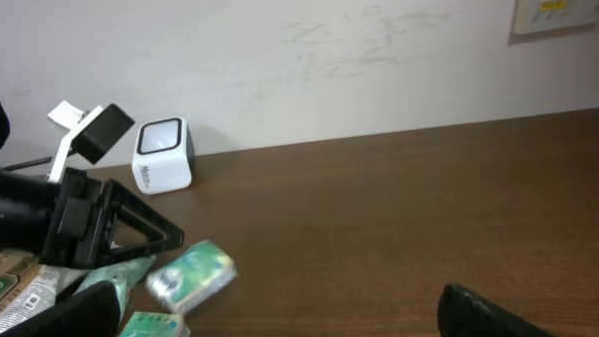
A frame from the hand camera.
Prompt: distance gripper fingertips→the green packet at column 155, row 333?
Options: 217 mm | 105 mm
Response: 217 mm

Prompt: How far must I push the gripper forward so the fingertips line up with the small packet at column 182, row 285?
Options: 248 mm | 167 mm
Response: 167 mm

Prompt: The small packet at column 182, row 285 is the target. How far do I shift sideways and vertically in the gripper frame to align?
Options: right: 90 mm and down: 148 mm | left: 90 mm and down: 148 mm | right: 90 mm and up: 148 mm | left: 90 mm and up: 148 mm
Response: left: 90 mm and down: 148 mm

